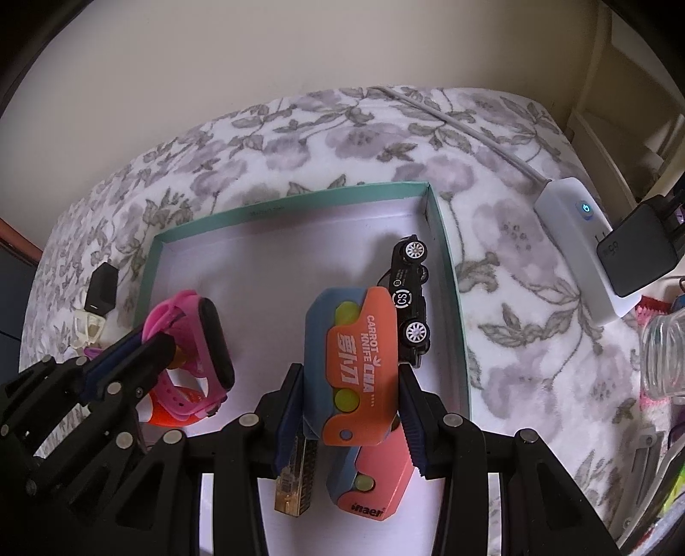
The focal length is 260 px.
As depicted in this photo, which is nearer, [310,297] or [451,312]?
[451,312]

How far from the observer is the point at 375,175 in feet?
0.65

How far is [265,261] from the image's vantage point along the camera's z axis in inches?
7.37

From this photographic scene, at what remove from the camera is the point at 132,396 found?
3.10 inches

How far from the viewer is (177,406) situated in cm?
10.8

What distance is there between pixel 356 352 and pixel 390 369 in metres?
0.02

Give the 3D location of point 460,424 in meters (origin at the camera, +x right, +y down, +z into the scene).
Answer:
(0.037, 0.040, 0.073)

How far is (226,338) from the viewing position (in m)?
0.17

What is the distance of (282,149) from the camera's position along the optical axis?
0.23m

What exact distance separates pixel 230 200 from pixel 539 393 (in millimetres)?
296

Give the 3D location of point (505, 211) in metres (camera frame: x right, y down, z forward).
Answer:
(0.124, -0.070, 0.171)

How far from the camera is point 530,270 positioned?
155mm

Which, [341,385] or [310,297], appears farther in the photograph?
[310,297]

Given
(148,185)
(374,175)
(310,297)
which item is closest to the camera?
(310,297)

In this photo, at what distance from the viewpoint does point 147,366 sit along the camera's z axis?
0.305 ft

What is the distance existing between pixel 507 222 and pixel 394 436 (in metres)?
0.17

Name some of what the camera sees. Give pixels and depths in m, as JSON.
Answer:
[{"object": "black toy car", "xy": [409, 300], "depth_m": 0.129}, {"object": "gold lighter", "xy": [296, 483], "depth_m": 0.116}]

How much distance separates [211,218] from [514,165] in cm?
26.8
